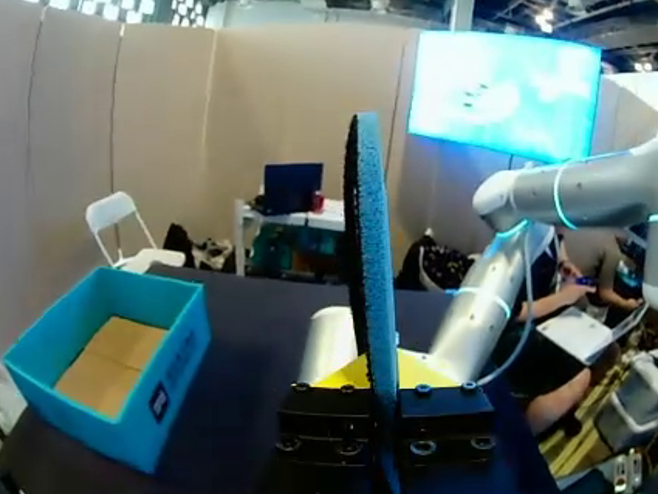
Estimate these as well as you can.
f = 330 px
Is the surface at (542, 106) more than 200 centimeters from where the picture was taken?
no
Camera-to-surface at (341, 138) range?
around 210 centimeters
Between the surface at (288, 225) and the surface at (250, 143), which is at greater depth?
the surface at (250, 143)
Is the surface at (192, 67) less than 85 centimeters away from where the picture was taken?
no
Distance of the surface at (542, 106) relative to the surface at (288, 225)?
around 147 centimeters
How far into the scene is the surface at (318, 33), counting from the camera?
around 188 centimeters
